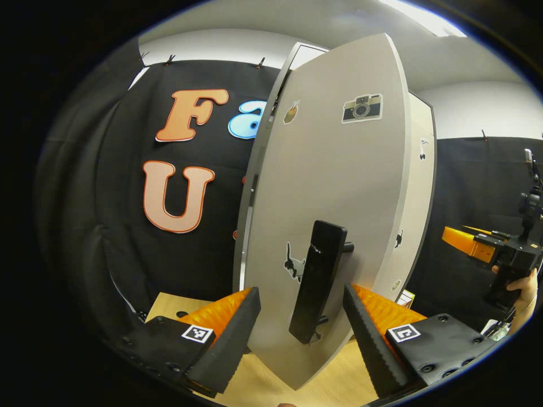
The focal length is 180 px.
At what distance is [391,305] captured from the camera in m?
0.09

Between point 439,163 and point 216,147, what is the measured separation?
122.2 centimetres

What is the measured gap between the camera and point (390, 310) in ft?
0.27

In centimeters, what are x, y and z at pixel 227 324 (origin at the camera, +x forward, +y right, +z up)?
(8.8, -3.2, -8.5)

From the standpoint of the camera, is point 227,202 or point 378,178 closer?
point 378,178

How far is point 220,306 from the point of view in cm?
10.8

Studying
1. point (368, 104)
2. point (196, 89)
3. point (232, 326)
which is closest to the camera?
point (232, 326)

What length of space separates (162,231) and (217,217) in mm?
272

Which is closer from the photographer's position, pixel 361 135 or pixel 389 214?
pixel 389 214

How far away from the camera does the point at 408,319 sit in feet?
0.21

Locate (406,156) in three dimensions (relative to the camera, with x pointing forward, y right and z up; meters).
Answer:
(0.116, 0.111, 0.047)

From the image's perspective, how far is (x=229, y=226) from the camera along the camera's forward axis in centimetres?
74.6

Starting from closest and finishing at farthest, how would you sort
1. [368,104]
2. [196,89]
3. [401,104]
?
1. [401,104]
2. [368,104]
3. [196,89]

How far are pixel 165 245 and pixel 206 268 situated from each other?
8.86 inches

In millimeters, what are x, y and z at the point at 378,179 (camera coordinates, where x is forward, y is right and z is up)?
(138, 93, 25)

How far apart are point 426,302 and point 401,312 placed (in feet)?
3.60

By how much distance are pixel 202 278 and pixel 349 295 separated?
2.685 feet

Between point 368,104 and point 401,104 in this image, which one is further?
point 368,104

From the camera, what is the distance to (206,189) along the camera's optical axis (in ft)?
2.30

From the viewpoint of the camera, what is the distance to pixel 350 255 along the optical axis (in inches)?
6.05

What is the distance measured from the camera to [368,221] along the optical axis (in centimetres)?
14.2

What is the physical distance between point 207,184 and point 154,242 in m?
0.39

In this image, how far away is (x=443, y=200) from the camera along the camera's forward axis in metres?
0.66
